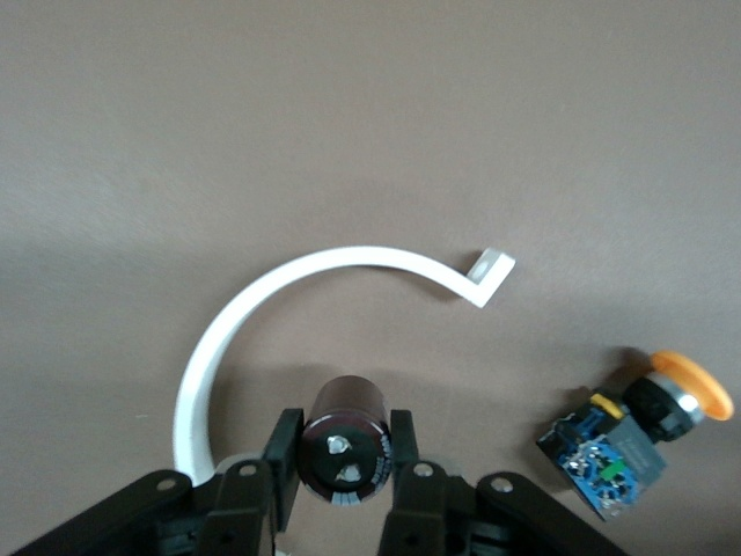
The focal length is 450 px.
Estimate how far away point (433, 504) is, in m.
0.101
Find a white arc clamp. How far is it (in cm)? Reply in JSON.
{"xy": [477, 286], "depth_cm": 19.3}
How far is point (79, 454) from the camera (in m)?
0.203
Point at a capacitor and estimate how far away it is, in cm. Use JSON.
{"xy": [345, 439], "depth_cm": 13.8}
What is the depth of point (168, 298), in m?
0.204
